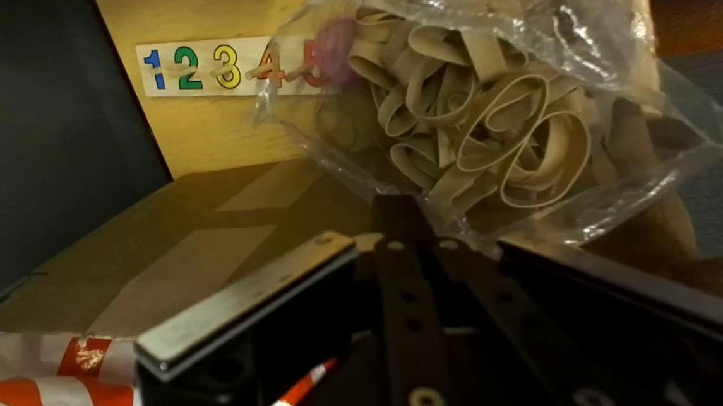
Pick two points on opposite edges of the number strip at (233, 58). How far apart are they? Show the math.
Physical size ≈ 5.3 cm
Endpoints: (233, 39), (235, 95)
Apparent size = √((235 − 233)² + (95 − 39)²) = 56 px
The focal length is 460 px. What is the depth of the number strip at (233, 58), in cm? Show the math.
Depth = focal length × physical size ÷ apparent size = 460 × 5.3 ÷ 56 = 43.5 cm
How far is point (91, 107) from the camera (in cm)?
49.3
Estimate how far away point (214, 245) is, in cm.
30.2
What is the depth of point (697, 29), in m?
0.353
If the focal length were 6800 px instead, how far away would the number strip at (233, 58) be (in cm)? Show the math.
Depth = focal length × physical size ÷ apparent size = 6800 × 5.3 ÷ 56 = 643.6 cm
